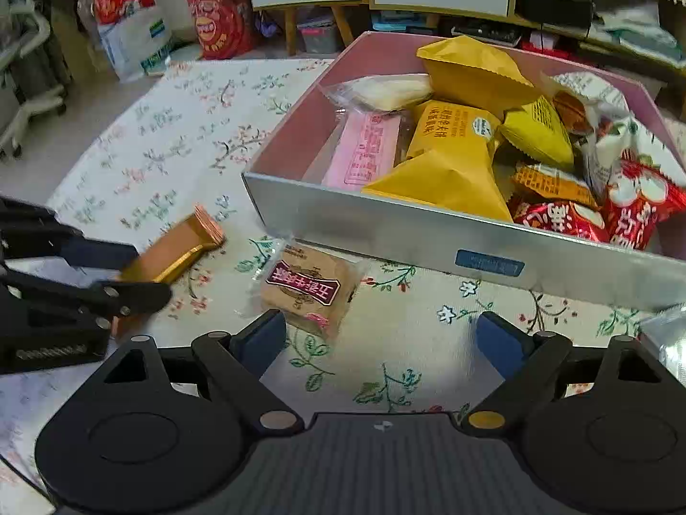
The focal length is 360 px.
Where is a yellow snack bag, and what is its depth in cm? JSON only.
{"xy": [469, 72], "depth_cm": 18.3}
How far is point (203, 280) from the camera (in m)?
0.187
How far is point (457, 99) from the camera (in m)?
0.206
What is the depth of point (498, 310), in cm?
16.3
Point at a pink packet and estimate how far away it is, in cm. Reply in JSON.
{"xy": [365, 150], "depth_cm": 19.7}
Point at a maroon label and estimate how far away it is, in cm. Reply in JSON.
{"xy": [323, 290], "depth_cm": 15.7}
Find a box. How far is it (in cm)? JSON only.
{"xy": [525, 260], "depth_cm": 15.1}
